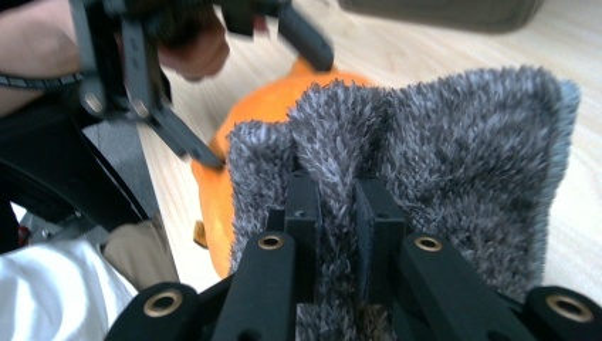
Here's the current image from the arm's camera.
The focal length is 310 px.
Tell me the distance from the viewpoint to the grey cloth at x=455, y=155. Approx. 86 mm.
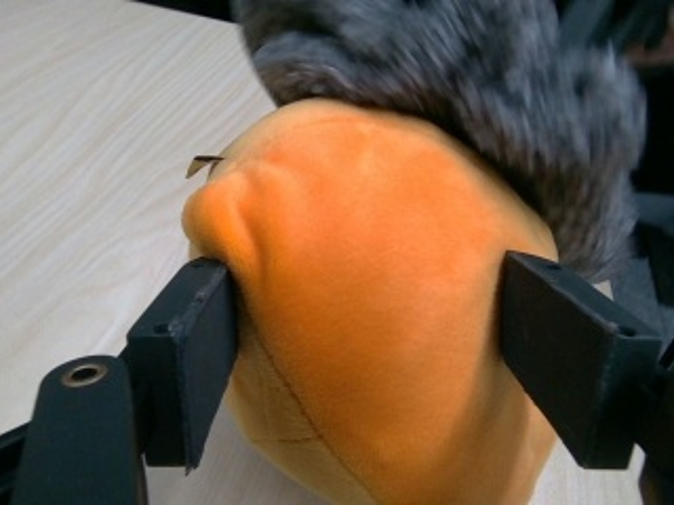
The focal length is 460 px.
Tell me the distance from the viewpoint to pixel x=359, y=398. Approx. 83 mm.
